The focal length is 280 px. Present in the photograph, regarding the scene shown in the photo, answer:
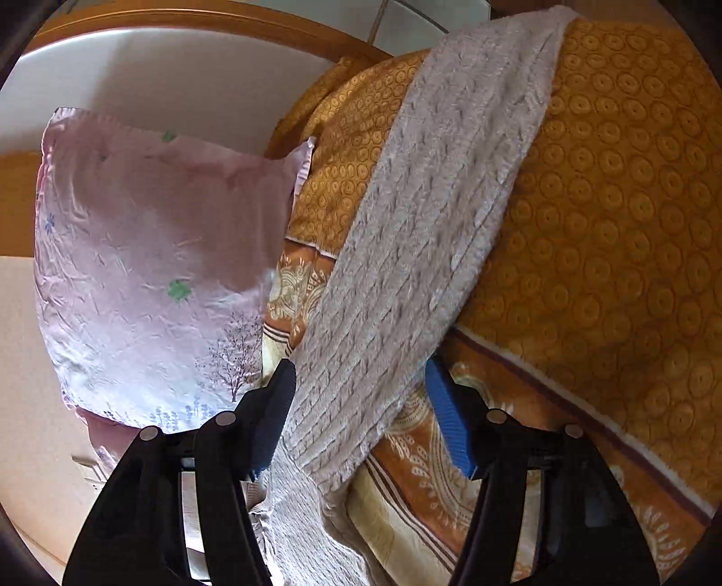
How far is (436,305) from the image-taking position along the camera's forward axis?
0.10 meters

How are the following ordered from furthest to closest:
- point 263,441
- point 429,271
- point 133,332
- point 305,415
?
1. point 133,332
2. point 305,415
3. point 429,271
4. point 263,441

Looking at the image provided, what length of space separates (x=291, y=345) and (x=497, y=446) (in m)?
0.18

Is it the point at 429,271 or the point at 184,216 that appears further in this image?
the point at 184,216

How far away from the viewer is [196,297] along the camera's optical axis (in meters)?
0.24

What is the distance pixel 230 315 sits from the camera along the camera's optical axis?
0.27 meters

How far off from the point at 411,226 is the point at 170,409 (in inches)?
14.53

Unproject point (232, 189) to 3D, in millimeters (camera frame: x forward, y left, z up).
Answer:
(240, 126, 102)

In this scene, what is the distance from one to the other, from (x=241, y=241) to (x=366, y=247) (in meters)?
0.16

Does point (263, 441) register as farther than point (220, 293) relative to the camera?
No

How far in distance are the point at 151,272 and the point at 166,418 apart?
0.748 feet

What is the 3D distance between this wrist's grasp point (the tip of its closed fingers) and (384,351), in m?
0.01

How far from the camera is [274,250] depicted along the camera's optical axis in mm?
261

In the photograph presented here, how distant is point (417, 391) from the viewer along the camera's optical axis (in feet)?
0.36

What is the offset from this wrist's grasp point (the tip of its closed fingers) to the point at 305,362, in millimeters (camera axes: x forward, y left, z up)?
(60, 39, -12)

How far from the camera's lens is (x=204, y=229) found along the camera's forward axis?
0.22 metres

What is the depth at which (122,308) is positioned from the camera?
0.20 metres

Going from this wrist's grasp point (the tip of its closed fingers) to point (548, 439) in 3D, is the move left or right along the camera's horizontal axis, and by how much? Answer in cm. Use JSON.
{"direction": "right", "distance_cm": 5.2}

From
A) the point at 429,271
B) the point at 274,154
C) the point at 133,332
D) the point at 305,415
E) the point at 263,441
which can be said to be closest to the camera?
the point at 263,441

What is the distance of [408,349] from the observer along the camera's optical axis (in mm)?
115

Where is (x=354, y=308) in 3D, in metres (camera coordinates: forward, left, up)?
(0.149, 0.003, -0.008)

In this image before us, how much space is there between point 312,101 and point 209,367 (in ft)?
1.03

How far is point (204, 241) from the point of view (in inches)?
8.79

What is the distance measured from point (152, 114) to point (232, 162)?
140 mm

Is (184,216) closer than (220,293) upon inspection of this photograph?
Yes

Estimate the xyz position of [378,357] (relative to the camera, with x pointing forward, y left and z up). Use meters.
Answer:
(0.130, -0.009, -0.030)

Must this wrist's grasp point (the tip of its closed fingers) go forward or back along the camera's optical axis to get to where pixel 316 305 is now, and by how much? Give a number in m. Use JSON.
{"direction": "forward", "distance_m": 0.055}
